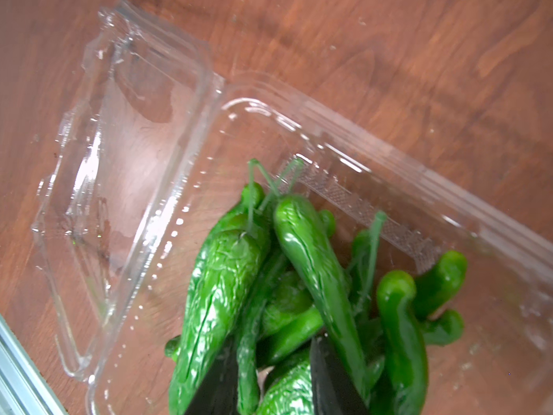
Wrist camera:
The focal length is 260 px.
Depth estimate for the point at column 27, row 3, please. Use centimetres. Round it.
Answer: approximately 20 centimetres
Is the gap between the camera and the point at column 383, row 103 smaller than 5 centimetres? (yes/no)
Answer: no
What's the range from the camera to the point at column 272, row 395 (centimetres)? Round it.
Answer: approximately 11 centimetres
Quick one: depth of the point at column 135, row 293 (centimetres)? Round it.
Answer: approximately 19 centimetres
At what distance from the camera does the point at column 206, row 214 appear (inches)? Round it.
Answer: approximately 6 inches
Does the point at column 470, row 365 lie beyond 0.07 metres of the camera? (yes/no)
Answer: yes
